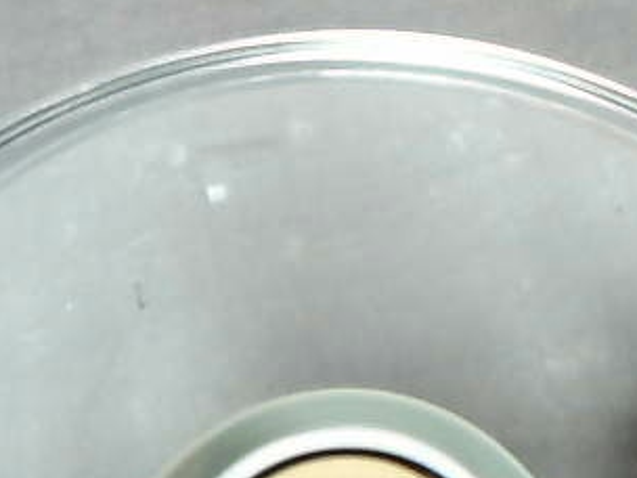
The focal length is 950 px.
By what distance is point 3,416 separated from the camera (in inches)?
17.41

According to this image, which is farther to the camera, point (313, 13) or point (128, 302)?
point (313, 13)

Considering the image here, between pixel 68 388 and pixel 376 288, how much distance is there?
0.504ft

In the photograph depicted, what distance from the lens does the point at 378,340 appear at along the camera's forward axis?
44.4 centimetres

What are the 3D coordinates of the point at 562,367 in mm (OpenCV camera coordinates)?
(111, 59, 428)

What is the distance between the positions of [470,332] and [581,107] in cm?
25.3

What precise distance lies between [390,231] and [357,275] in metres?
0.030

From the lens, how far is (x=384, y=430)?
0.112 metres

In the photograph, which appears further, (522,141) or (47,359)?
(522,141)

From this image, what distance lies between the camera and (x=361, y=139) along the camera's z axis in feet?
1.663

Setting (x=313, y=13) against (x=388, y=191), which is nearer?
(x=388, y=191)

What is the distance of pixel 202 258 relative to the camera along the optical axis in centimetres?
47.8

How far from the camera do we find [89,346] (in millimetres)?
458

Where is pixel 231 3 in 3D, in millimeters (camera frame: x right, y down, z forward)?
(-50, -136, 570)

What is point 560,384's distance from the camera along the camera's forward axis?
1.389ft

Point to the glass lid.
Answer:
(76,353)

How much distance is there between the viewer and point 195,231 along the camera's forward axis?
487 mm
